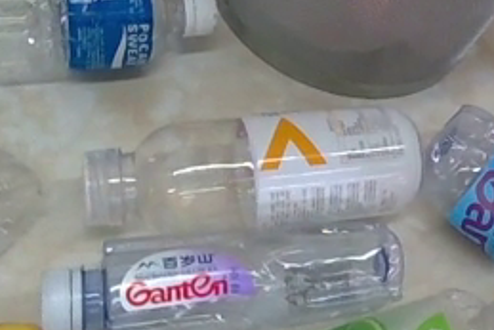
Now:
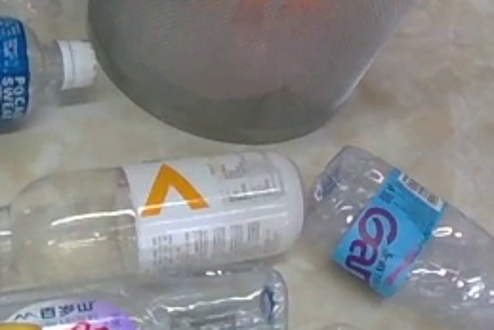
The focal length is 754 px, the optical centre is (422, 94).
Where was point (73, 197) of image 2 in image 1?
[194, 146]
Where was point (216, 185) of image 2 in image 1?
[334, 142]
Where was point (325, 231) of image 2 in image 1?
[441, 191]
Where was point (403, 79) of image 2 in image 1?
out of view
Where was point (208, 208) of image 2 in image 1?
[326, 165]
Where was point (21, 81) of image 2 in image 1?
[146, 28]
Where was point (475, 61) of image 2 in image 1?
out of view
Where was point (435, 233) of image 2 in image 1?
out of view
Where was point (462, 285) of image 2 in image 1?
out of view
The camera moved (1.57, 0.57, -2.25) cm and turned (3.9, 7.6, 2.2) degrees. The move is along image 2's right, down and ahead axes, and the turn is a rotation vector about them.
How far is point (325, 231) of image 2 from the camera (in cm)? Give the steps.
Same point in image 1: (441, 191)
Lens distortion: small
Without the rotation = (441, 191) rotated by (-3.9, -7.6, -2.2) degrees = (345, 246)
Disparity in x = 345 - 325 = 20 px
Pixels from centre = 345 - 422 = -77 px
Depth = (focal length * move right - pixels from centre * move ahead) / disparity = (754 * 1.57 - (-77) * (-2.25)) / 20 = (1183.78 - 173.25) / 20 = 1010.53 / 20 = 50.5 cm
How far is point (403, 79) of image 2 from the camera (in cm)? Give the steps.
Same point in image 1: out of view, so can't triangulate
Depth by eye ~ 66.5 cm
